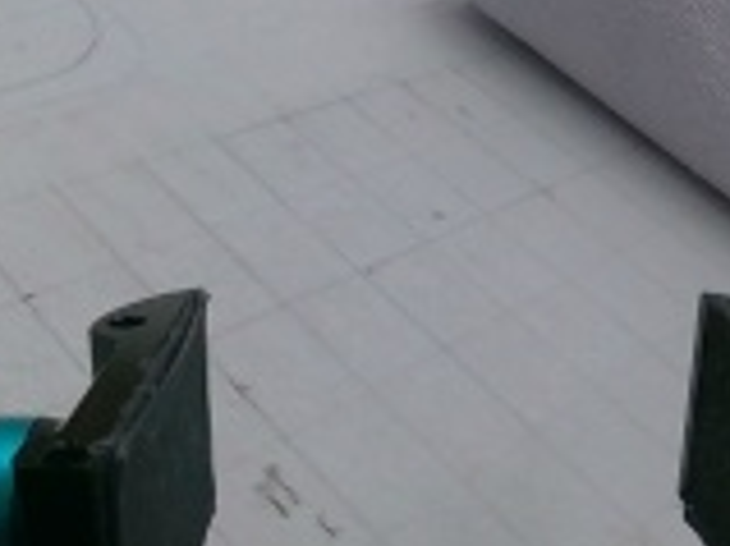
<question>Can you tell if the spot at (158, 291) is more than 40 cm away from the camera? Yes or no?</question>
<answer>no</answer>
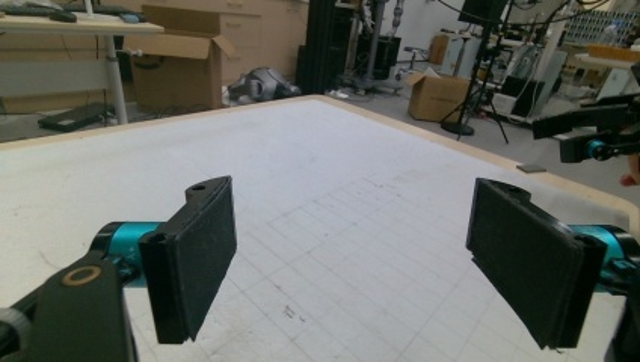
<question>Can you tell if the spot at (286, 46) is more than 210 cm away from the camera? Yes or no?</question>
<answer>yes</answer>
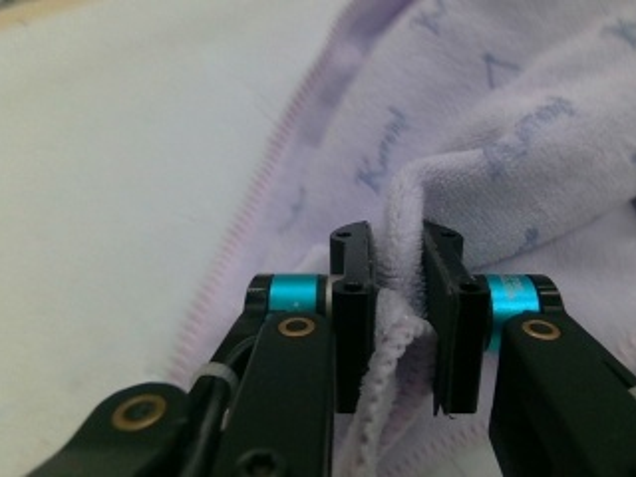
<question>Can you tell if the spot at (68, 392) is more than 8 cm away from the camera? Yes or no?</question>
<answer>yes</answer>
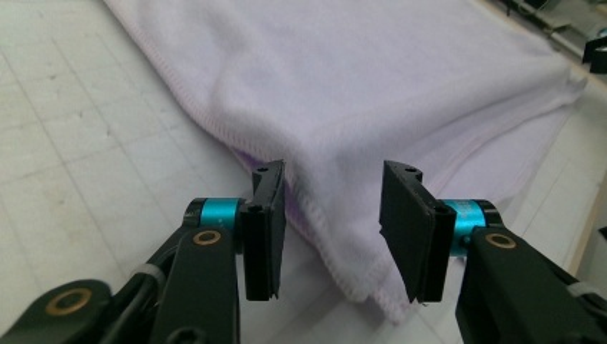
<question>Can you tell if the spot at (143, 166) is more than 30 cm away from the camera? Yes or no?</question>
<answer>no</answer>
